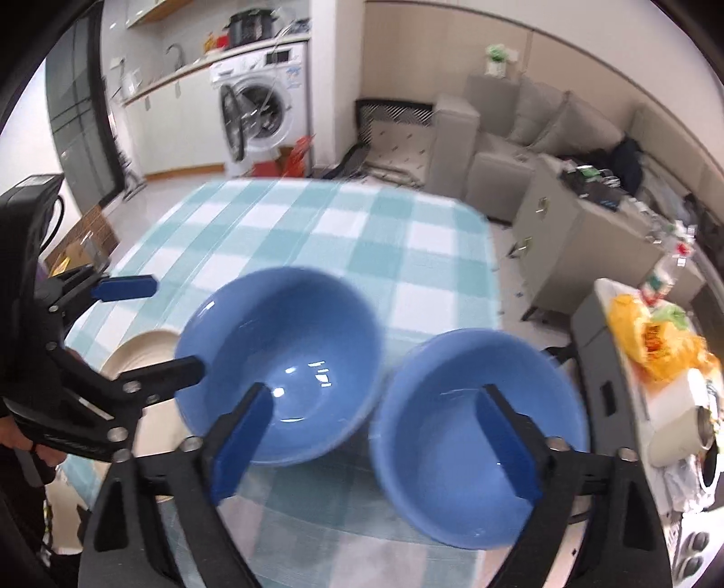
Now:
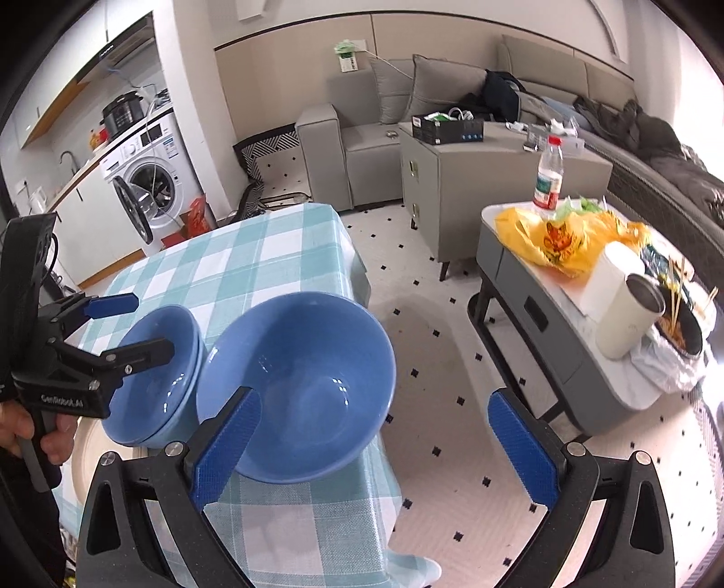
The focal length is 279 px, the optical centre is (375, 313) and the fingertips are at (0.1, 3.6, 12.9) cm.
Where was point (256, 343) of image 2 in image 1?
[434, 367]
